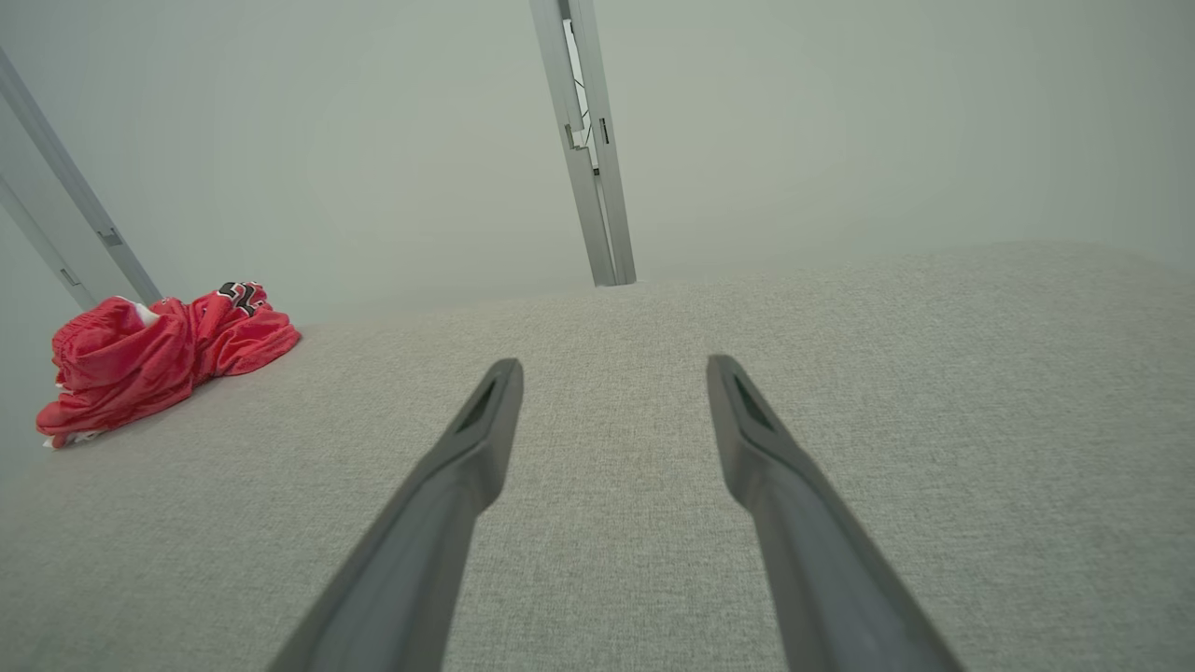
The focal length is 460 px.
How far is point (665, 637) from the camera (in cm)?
18.1
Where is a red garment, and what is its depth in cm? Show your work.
Location: (138, 356)
Opposite edges: (135, 303), (177, 401)
Size in the image = √((177 − 135)² + (401 − 303)²) = 107 px
Physical size ≈ 10.0 cm
Distance = focal length × physical size ÷ size in the image = 460 × 10.0 ÷ 107 = 43.0 cm
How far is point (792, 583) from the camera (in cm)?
6.4
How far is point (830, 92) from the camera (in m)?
0.604
